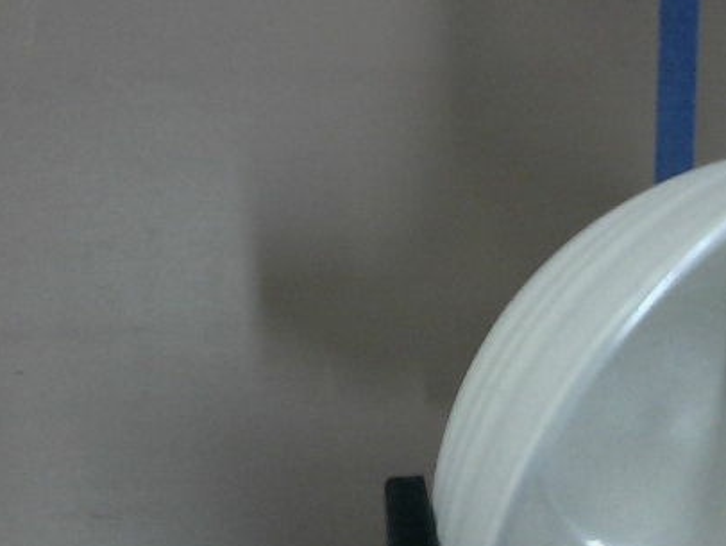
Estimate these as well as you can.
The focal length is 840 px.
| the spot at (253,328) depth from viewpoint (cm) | 22.3 |
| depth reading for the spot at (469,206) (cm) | 21.7 |
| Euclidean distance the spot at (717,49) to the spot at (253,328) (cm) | 14.1 |
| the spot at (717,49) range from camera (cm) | 21.1 |
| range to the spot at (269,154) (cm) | 21.2 |
